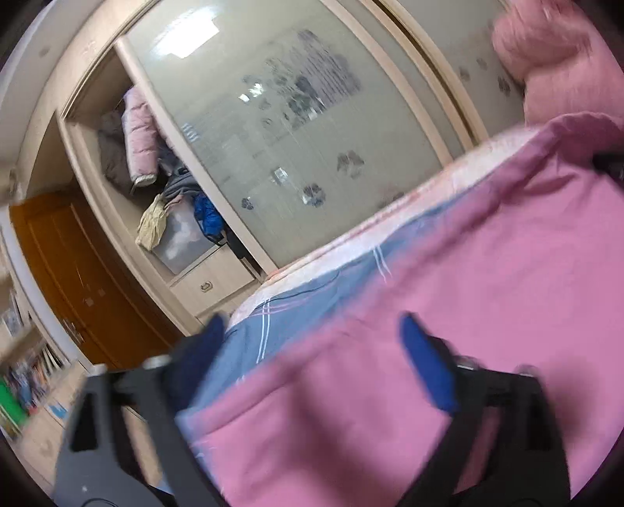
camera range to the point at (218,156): 76.8 cm
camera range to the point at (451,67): 61.1 cm
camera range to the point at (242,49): 62.1 cm
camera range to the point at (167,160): 94.9 cm
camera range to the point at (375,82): 66.8 cm
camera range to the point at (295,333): 44.2 cm
